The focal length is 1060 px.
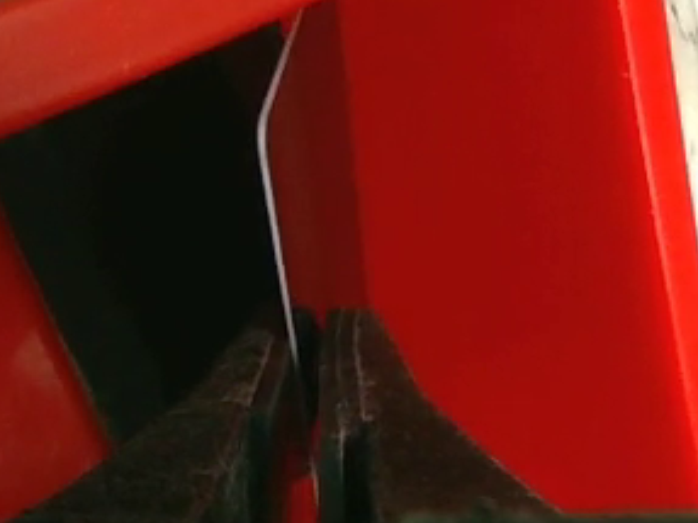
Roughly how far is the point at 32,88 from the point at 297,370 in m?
0.06

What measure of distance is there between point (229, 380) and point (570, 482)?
81 millimetres

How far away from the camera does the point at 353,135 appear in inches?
6.54

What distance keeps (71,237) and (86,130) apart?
1.7 cm

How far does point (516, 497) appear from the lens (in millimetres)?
83

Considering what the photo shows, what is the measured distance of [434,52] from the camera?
0.15 m

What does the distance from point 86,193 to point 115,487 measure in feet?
0.30

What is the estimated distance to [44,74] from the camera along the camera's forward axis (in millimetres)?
83

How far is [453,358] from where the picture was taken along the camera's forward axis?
7.08 inches

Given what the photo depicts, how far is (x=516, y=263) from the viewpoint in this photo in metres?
0.16

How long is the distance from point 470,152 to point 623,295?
0.03 m

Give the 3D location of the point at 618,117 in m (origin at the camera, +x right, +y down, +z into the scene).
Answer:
(0.034, -0.018, 0.132)

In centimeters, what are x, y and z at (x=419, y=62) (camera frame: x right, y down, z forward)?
(1.0, -2.9, 15.2)

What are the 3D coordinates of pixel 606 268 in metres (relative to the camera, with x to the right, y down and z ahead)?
(0.036, 0.001, 0.145)

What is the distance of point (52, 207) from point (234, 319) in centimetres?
4.0

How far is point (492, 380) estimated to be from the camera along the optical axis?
0.18m

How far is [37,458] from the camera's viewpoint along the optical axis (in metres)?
0.17

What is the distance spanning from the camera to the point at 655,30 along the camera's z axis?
0.423ft
